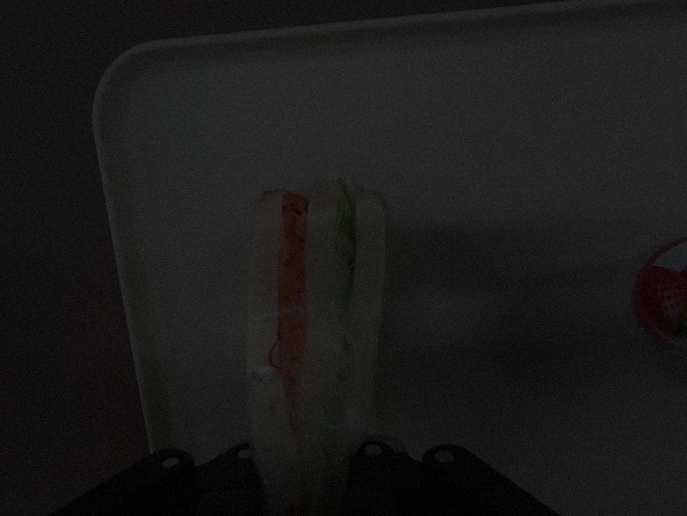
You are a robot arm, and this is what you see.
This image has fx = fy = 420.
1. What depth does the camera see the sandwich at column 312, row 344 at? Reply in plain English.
The camera depth at the sandwich at column 312, row 344 is 12.5 cm.
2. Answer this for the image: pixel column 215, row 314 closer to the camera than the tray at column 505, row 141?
No.
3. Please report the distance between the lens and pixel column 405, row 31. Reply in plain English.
The image puts pixel column 405, row 31 at a depth of 16.6 cm.
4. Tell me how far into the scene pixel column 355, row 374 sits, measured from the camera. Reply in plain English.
In camera coordinates, pixel column 355, row 374 has a depth of 12.2 cm.
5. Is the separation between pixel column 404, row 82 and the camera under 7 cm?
No.
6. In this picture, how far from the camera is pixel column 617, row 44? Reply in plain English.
From the viewpoint of this photo, pixel column 617, row 44 is 16.2 cm away.
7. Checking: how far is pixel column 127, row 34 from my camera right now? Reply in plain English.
The z-distance from the camera to pixel column 127, row 34 is 18.1 cm.
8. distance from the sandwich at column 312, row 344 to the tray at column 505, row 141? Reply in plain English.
distance from the sandwich at column 312, row 344 to the tray at column 505, row 141 is roughly 11.8 cm
